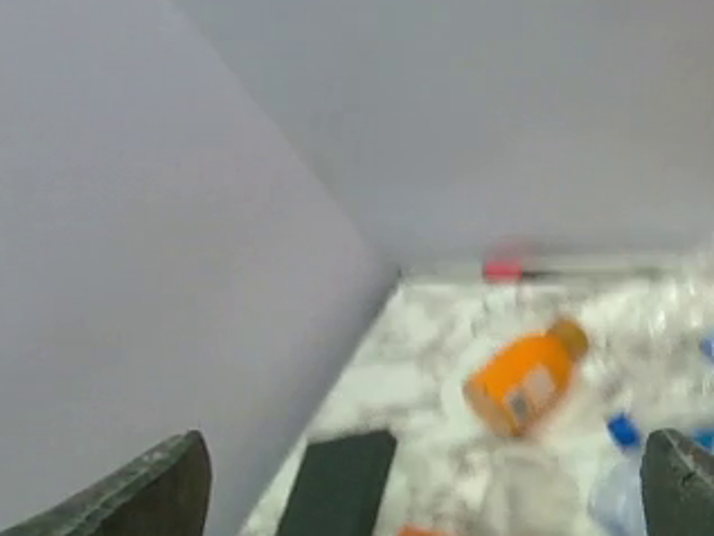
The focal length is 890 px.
Q1. Distance of the spot at (147, 50) from the lens (centimetres)?
A1. 91.5

Q2. Tell me the distance from the camera to the spot at (181, 25). Measure in centimetres.
A2. 94.2

Q3. Of the spot at (483, 345) and the spot at (640, 338), which has the smaller depth?
A3. spot at (640, 338)

Q4. Has the spot at (420, 154) got more than 39 cm of space between it and the camera? Return a boolean.
A4. true

Q5. What distance separates the spot at (219, 192) from the camera (centimetres)?
A5. 96.4

